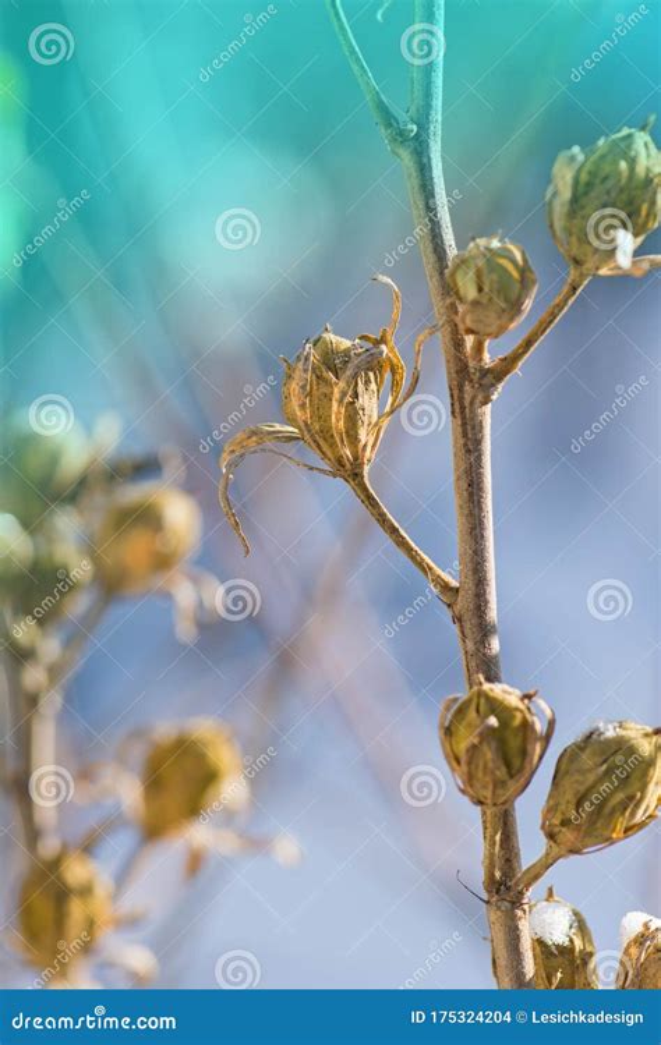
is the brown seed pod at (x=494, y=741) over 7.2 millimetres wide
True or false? True
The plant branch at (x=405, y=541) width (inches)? Roughly 0.1 inches
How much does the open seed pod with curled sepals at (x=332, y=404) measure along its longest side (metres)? Roughly 0.050 metres
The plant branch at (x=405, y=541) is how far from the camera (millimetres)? Roughly 350 millimetres
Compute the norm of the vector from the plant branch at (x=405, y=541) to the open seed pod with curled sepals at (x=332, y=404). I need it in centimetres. Roughly 2.8 centimetres
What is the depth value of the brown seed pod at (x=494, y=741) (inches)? Roughly 12.7 inches
